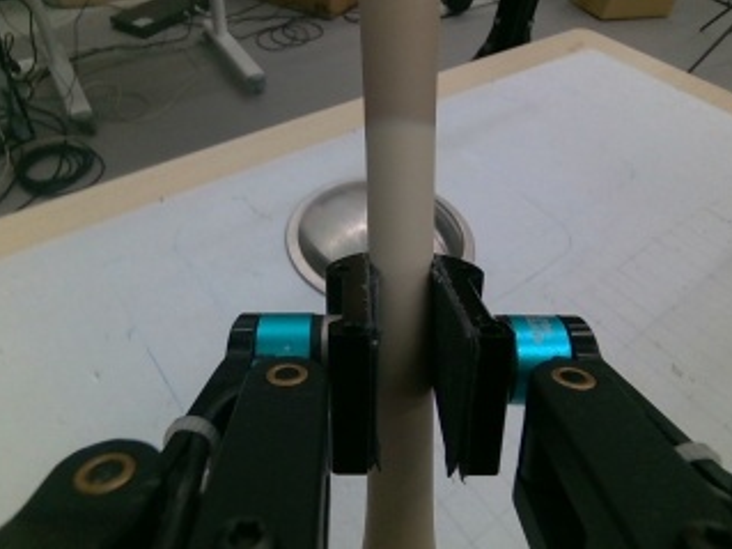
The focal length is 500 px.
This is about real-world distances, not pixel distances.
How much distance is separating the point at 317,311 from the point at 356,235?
7.7cm

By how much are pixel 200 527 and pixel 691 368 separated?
0.38 meters

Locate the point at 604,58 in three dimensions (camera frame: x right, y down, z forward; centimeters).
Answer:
(30.9, -28.0, 65.1)

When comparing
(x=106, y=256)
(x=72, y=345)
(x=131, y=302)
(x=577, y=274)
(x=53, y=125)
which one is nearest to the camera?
(x=72, y=345)

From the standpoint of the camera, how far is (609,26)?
2.44 metres

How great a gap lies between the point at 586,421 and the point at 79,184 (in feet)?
5.07

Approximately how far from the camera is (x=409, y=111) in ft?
0.30

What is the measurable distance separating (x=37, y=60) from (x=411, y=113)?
2156 mm

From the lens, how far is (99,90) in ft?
5.50

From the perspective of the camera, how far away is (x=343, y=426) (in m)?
0.08

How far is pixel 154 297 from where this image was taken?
0.34 meters

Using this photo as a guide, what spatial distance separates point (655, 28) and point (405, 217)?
300.4 centimetres

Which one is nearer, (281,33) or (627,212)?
(627,212)

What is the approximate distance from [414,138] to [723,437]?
1.070ft

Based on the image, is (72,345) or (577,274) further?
(577,274)

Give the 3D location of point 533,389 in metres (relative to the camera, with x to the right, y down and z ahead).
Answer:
(0.024, 0.016, 0.071)

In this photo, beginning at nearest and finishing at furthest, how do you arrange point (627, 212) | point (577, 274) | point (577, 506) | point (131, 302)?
point (577, 506) < point (131, 302) < point (577, 274) < point (627, 212)

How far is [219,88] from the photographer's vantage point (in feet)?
5.74

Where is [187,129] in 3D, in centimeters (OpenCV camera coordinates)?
(-57.4, -46.3, 157.1)

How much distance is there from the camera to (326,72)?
188.0 centimetres

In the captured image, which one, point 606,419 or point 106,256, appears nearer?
point 606,419

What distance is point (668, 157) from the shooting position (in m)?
0.51

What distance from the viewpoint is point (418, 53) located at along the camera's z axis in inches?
3.56
